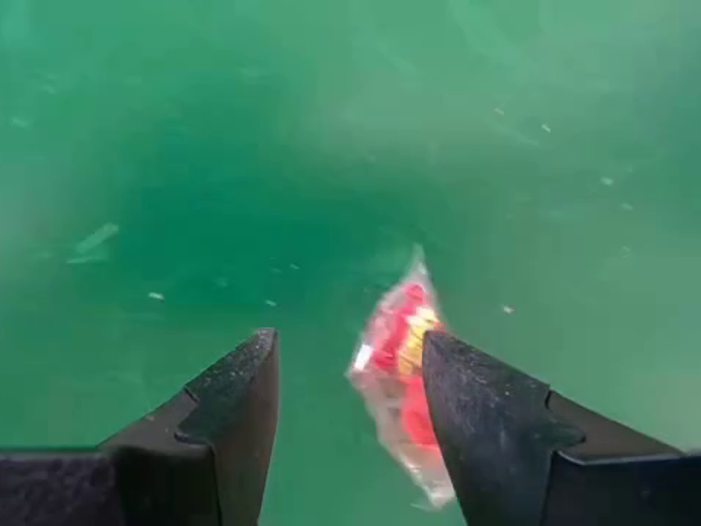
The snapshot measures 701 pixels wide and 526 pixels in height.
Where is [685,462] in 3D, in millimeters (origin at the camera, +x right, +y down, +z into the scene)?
(30, 18, 44)

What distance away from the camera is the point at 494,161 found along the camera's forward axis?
0.416 feet

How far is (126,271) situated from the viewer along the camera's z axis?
0.11 m

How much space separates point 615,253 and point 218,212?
0.11 meters

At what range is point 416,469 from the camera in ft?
0.49

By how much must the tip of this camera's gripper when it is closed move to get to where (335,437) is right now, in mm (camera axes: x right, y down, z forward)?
(-5, 32, 31)

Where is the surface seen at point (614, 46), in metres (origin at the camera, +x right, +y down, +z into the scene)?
(0.066, -0.055, 0.125)

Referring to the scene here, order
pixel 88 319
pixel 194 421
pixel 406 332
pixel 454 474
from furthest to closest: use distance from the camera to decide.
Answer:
pixel 406 332 > pixel 88 319 > pixel 454 474 > pixel 194 421

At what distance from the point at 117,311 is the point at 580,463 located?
0.10 metres

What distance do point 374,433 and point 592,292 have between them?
0.08 metres

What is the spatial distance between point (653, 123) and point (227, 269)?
0.12 metres

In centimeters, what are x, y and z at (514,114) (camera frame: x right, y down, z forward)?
(4.1, -3.8, 12.4)

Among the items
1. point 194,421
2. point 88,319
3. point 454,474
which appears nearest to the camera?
point 194,421

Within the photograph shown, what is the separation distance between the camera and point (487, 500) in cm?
7.9

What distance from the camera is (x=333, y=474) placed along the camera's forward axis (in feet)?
0.48

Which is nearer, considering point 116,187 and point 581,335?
point 116,187

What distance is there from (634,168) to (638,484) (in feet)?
0.37

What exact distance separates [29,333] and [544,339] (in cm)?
14.3

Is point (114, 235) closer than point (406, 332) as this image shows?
Yes

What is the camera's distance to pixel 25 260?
105 mm

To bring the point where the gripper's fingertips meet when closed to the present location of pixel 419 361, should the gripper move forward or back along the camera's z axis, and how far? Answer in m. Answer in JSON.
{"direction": "forward", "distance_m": 0.028}

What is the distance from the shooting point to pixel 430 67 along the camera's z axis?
11.5 cm

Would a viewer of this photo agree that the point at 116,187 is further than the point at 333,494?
No

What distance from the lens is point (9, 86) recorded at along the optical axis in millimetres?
95

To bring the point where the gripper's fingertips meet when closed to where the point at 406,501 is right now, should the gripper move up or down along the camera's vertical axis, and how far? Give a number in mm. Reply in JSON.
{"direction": "down", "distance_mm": 58}

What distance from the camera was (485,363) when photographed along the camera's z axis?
89 millimetres

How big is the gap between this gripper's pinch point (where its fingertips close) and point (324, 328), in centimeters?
2.1
